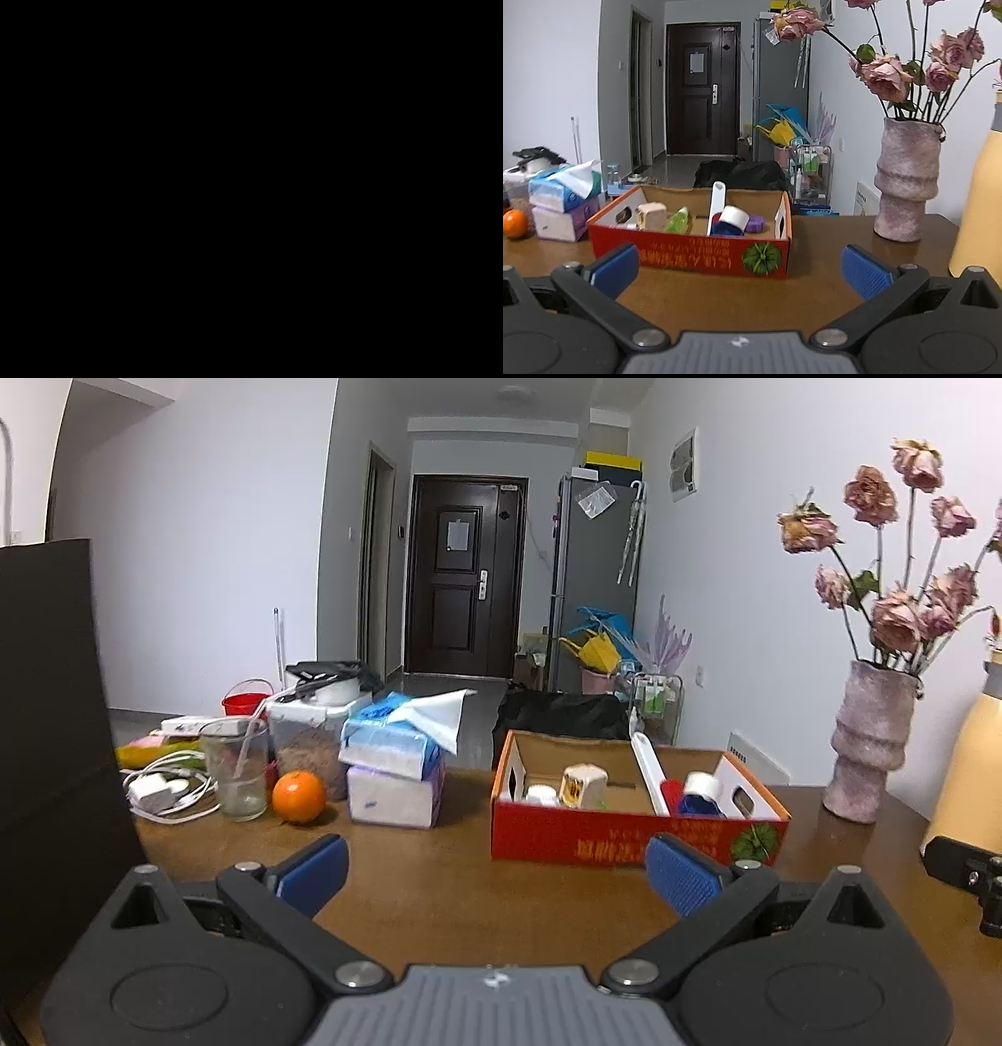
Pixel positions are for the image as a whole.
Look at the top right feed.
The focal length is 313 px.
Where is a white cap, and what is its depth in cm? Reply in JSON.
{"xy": [734, 216], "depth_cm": 49.0}
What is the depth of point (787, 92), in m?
3.024
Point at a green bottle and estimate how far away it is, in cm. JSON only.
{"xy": [677, 220], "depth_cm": 61.2}
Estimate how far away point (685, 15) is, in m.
4.396
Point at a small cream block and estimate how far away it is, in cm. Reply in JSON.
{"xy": [651, 215], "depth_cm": 50.0}
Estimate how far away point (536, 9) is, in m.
2.333
